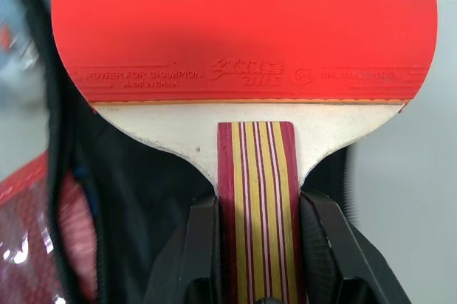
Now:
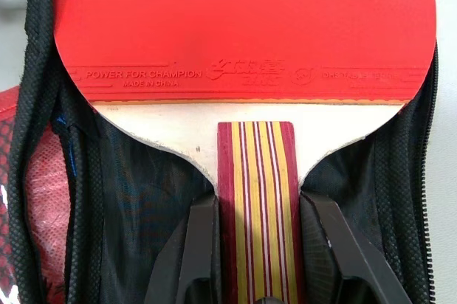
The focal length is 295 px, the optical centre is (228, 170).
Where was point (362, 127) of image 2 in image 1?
moved
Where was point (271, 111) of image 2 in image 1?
moved
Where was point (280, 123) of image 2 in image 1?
moved
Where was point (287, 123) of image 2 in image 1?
moved
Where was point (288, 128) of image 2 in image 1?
moved
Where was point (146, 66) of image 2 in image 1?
moved
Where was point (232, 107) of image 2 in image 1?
moved
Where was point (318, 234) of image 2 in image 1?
on the gripper
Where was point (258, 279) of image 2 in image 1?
moved
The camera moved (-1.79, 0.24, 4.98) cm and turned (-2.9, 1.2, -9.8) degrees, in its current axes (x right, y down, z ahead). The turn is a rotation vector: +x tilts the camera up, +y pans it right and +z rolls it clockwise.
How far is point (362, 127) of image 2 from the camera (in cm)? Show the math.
Same point in image 1: it moved, so can't triangulate
Estimated depth ≈ 10.2 cm
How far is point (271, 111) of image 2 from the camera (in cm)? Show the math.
Same point in image 1: it moved, so can't triangulate
Estimated depth ≈ 9.9 cm
